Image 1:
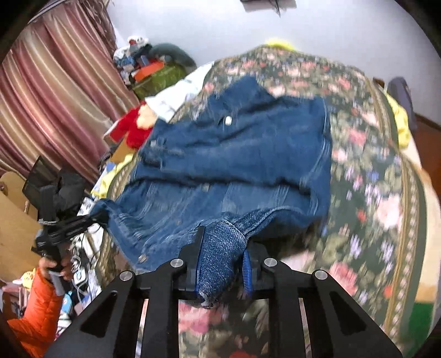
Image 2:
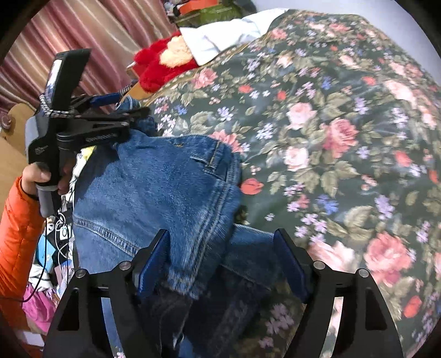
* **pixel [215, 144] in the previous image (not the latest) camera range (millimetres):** 415
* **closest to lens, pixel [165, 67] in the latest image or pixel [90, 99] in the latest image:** pixel [90, 99] in the latest image
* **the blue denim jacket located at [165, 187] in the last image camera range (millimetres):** 134
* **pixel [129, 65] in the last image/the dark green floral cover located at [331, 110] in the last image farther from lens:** pixel [129, 65] in the last image
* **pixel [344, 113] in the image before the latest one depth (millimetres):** 273
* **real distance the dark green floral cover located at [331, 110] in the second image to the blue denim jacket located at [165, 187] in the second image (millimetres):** 229
